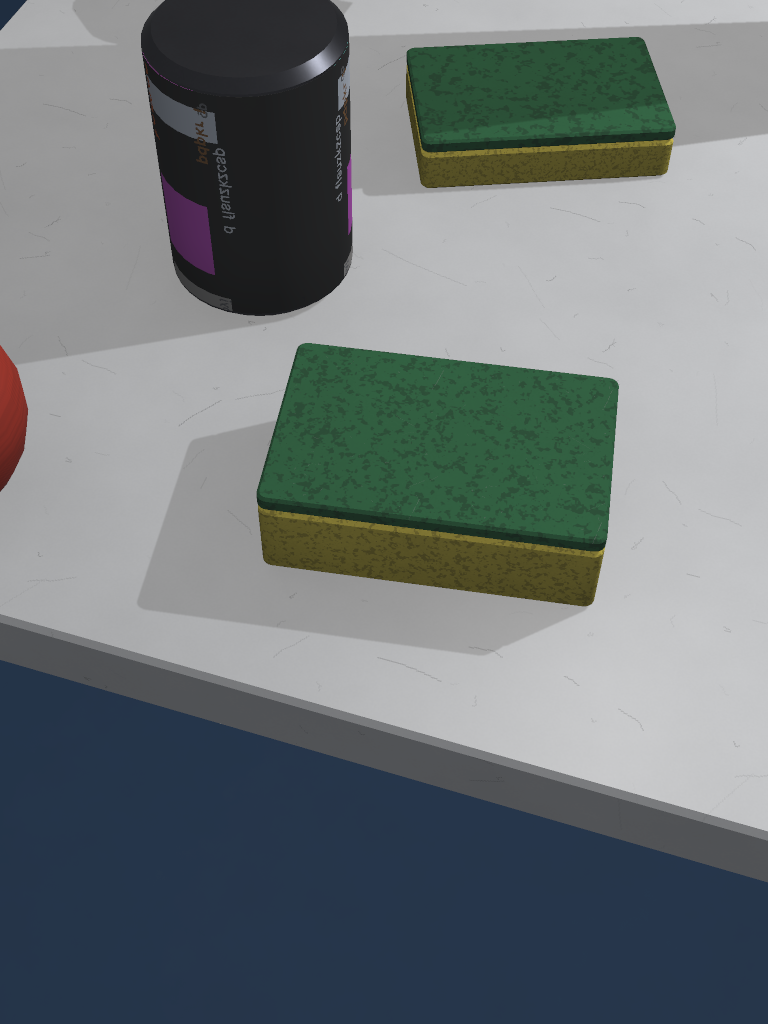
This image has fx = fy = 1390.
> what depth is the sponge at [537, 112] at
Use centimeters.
Close to 60.2 centimeters.
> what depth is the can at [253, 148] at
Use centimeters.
Close to 49.1 centimeters.
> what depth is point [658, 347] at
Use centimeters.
Close to 54.8 centimeters.
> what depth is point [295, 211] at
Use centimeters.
Close to 51.7 centimeters.
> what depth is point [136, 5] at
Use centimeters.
Close to 69.9 centimeters.
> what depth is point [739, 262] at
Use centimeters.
Close to 58.0 centimeters.
